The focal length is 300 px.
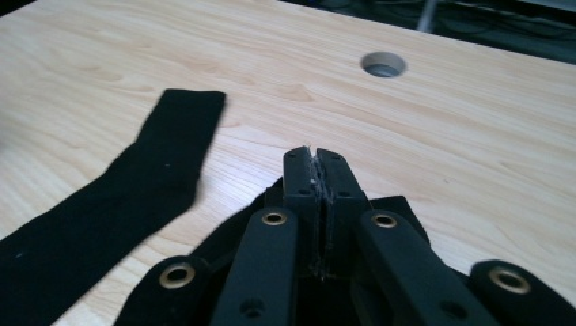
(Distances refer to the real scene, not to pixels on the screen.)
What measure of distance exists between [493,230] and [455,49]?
0.228 m

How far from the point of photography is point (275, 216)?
0.075 meters

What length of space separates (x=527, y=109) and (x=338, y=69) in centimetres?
18.4

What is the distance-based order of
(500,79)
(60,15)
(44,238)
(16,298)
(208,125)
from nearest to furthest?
(16,298), (44,238), (208,125), (500,79), (60,15)

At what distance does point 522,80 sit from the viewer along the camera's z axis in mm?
299

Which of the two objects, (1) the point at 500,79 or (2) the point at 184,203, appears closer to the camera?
(2) the point at 184,203

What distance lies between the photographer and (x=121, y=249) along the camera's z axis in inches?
8.26

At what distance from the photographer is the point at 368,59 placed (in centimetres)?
33.8

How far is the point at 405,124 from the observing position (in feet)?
0.890

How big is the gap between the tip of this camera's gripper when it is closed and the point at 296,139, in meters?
0.157

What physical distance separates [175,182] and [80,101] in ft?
0.566

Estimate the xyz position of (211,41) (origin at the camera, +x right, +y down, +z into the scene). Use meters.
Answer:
(-0.097, -0.155, 0.375)

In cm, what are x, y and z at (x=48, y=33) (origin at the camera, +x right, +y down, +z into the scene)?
(-33.5, -18.2, 41.1)

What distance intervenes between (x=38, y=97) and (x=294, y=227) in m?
0.387

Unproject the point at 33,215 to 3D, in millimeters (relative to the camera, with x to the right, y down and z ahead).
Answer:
(-201, 42, 232)

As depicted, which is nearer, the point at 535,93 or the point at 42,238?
the point at 42,238

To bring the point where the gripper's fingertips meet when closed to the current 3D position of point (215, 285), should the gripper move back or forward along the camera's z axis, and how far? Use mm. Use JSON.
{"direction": "back", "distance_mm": 52}

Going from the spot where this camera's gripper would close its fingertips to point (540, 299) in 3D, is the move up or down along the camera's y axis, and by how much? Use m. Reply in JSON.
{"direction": "down", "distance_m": 0.018}

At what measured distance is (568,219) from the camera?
8.17 inches

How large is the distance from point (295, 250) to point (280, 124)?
22.4 cm

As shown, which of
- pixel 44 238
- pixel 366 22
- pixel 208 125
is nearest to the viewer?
pixel 44 238

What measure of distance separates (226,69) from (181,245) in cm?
20.7

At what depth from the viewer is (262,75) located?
1.071 ft

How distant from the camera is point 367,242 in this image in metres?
0.067

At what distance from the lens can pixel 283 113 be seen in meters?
0.288

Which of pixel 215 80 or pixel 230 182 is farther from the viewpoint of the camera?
pixel 215 80

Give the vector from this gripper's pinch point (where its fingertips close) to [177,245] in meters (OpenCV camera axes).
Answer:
(-0.088, 0.052, 0.098)
